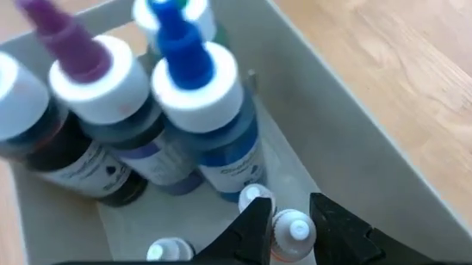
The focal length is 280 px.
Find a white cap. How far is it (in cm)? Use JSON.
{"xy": [17, 94], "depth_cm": 8.8}
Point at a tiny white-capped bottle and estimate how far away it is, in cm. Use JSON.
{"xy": [255, 190], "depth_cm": 11.8}
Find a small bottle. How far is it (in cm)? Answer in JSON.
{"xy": [201, 95], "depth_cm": 8.4}
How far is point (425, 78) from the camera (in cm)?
19.1
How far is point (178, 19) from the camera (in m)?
0.067
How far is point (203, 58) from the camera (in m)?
0.078
